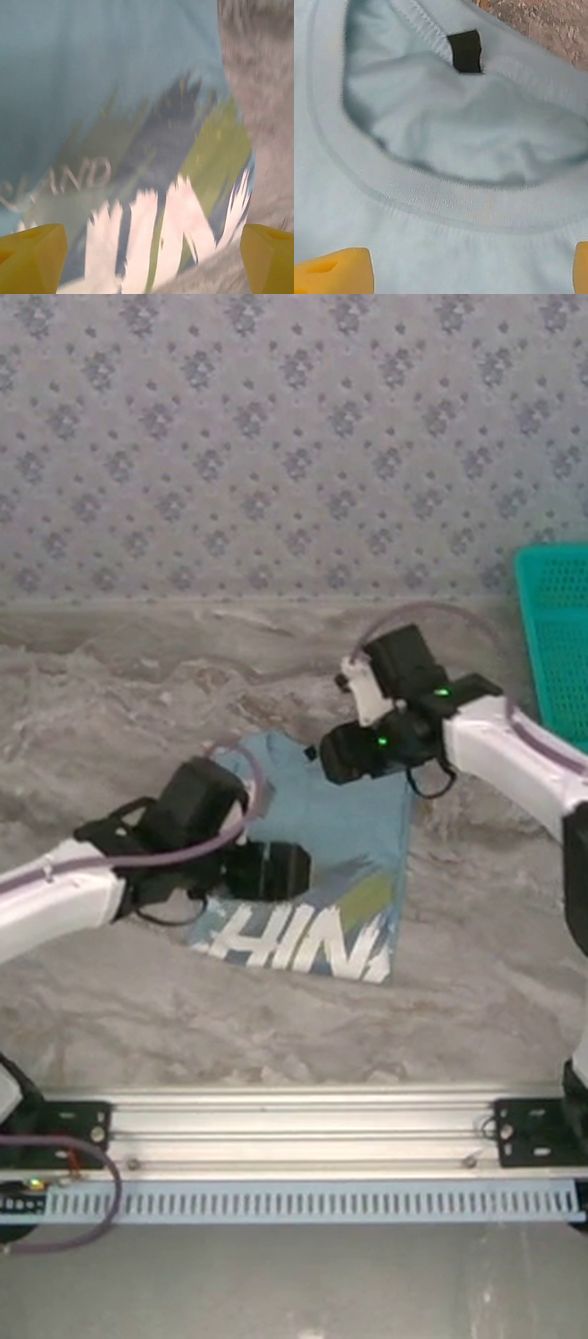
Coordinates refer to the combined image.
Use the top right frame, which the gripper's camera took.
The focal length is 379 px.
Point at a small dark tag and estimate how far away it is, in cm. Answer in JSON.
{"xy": [466, 50], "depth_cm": 16.4}
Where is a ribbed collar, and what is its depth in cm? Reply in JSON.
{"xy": [448, 191], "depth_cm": 16.3}
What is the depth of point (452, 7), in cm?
17.3
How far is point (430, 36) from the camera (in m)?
0.173
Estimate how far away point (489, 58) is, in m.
0.165
